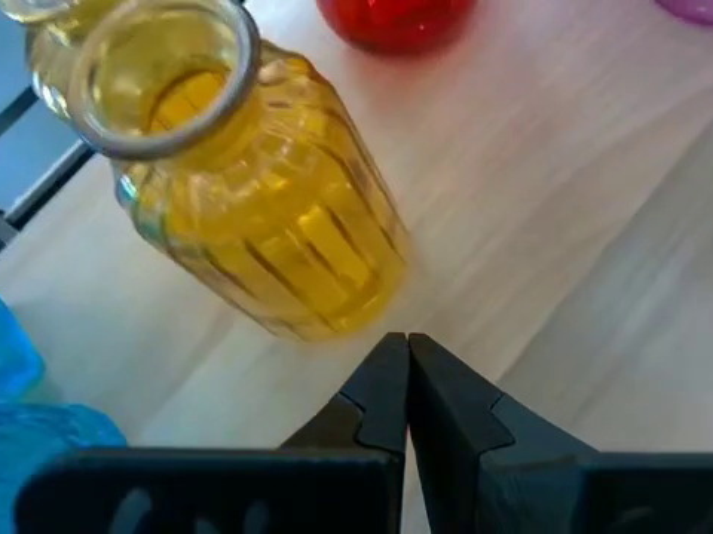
Prompt: what depth is point 499,46 at
Options: 19.7 centimetres | 39.0 centimetres | 27.7 centimetres | 14.0 centimetres
Response: 19.7 centimetres

Prompt: what depth is point 520,157 at
Options: 4.5 centimetres | 9.1 centimetres | 18.2 centimetres
Response: 18.2 centimetres

Prompt: what depth is point 320,405 at
Options: 17.2 centimetres | 8.2 centimetres | 36.3 centimetres
Response: 17.2 centimetres

Prompt: what depth is point 146,338 at
Options: 1.9 centimetres | 4.1 centimetres | 19.2 centimetres | 8.8 centimetres
Response: 19.2 centimetres

Prompt: what depth is point 282,33 at
Options: 32.2 centimetres | 22.0 centimetres
Response: 22.0 centimetres

